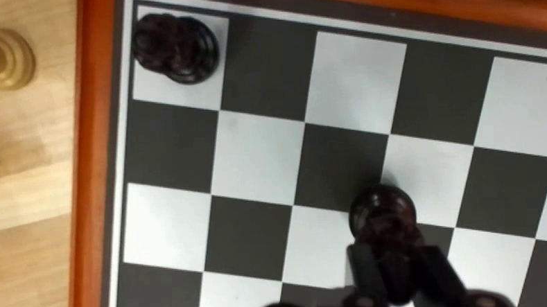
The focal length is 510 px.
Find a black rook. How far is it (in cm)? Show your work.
Position in the image: (177, 49)
Edge pixels: (171, 79), (180, 17)
Size in the image = sqrt((180 - 171)^2 + (79 - 17)^2) = 63 px
True size ≈ 2.2 cm
Depth = focal length * true size / size in the image = 510 * 2.2 / 63 = 17.8 cm
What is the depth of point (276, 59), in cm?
22.8
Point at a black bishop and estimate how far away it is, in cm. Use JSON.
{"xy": [383, 215], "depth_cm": 19.4}
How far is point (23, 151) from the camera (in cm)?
26.0
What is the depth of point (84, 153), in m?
0.25
